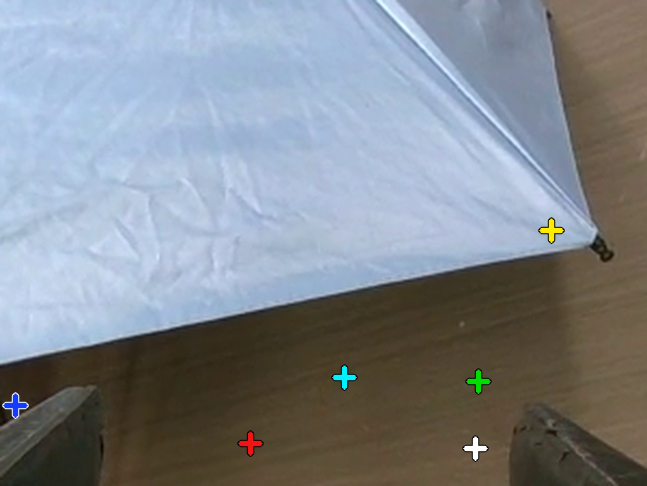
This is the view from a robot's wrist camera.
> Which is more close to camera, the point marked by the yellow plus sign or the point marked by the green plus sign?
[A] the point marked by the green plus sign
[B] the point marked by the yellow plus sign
[B]
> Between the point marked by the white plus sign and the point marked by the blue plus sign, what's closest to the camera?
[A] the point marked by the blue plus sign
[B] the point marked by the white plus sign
[B]
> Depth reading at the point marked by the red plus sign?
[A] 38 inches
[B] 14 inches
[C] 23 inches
[C]
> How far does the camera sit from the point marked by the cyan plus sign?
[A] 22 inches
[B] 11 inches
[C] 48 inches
[A]
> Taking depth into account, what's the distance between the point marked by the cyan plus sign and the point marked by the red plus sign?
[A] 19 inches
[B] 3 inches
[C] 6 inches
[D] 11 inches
[B]
